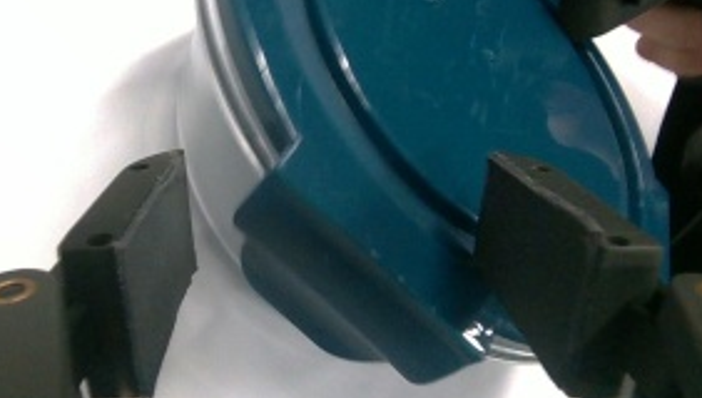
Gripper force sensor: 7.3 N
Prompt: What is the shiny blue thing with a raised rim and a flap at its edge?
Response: A container lid

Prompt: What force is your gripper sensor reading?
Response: 7.3 N

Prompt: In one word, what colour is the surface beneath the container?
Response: White

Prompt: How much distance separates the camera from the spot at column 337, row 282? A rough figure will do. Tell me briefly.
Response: Looks like 0.10 m.

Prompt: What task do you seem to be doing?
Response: Handling the lid of a food container, either opening or closing it.

